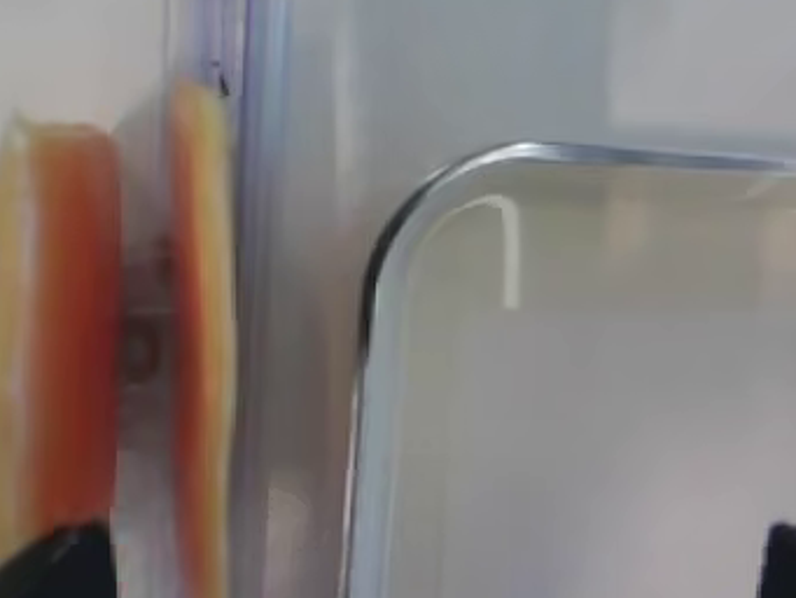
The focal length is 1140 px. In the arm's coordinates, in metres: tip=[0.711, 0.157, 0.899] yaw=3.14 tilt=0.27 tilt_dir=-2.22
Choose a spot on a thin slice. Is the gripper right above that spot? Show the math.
Thin slice: pixel (206, 475)
Going straight down, the gripper lands at: (339, 357)
Error right in the picture ~ -0.024 m
Error up in the picture ~ 0.004 m
Picture right, in the arm's axes = (cos(yaw), sin(yaw)) = (cos(3.14), sin(3.14)) = (-1.000, 0.002)
Picture up, in the arm's axes = (-sin(yaw), cos(yaw)) = (-0.002, -1.000)
Move = error right * picture right + error up * picture up = -0.024 * (-1.000, 0.002) + 0.004 * (-0.002, -1.000) = (0.024, -0.004) m
New position = tip + move = (0.711, 0.157) + (0.024, -0.004) = (0.735, 0.153) m
Length of the move = sqrt(0.024**2 + (-0.004)**2) = 0.024 m
Lined up (within 0.02 m)? 0.024 >= 0.02, so no
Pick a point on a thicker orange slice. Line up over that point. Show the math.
Thicker orange slice: pixel (50, 346)
Going straight down, the gripper lands at: (339, 357)
Error right in the picture ~ -0.042 m
Error up in the picture ~ 0.021 m
Picture right, in the arm's axes = (cos(yaw), sin(yaw)) = (cos(3.14), sin(3.14)) = (-1.000, 0.002)
Picture up, in the arm's axes = (-sin(yaw), cos(yaw)) = (-0.002, -1.000)
Move = error right * picture right + error up * picture up = -0.042 * (-1.000, 0.002) + 0.021 * (-0.002, -1.000) = (0.042, -0.021) m
New position = tip + move = (0.711, 0.157) + (0.042, -0.021) = (0.753, 0.136) m
Length of the move = sqrt(0.042**2 + (-0.021)**2) = 0.047 m
Lined up before the move (within 0.02 m)? 0.047 >= 0.02, so no
